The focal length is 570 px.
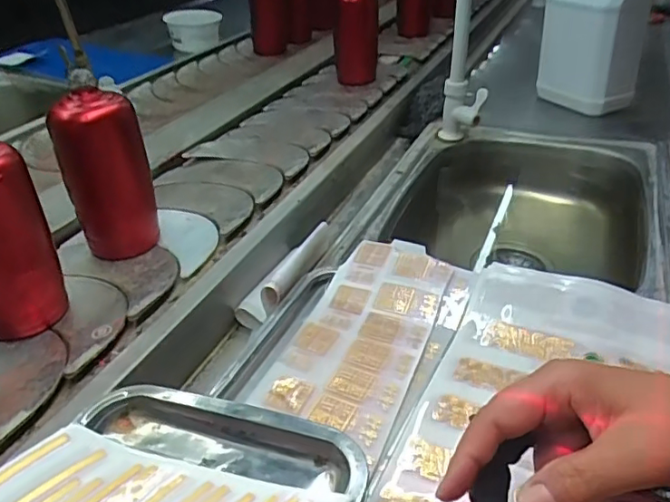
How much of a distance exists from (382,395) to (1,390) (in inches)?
12.00

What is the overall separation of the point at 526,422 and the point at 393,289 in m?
0.29

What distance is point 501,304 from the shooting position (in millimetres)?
515

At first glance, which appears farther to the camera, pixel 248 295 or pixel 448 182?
pixel 448 182

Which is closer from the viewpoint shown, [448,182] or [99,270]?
[99,270]

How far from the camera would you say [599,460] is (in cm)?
24.8

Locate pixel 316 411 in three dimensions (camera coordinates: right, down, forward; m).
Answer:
(-0.014, 0.124, 0.440)

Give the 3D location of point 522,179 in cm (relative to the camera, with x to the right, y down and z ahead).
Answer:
(29.5, -11.2, 89.8)

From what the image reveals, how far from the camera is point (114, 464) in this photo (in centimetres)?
35.8

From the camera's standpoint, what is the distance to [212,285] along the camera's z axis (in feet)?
1.77

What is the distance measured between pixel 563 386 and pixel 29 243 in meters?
0.43

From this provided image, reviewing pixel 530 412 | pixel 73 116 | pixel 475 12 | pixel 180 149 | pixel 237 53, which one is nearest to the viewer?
pixel 530 412

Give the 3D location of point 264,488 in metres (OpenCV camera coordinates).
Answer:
(-0.042, 0.140, 0.334)

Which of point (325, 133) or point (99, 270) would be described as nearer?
point (99, 270)

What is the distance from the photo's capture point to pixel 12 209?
456mm

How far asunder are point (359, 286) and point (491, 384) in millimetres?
164

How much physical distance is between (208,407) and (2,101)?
1.08m

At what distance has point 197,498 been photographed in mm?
334

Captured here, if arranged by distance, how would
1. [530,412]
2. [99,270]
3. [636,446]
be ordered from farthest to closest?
1. [99,270]
2. [530,412]
3. [636,446]

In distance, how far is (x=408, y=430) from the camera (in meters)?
0.42

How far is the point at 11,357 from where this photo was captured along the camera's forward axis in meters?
0.50

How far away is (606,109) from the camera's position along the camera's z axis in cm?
98.3

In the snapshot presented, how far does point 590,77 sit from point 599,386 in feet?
3.07
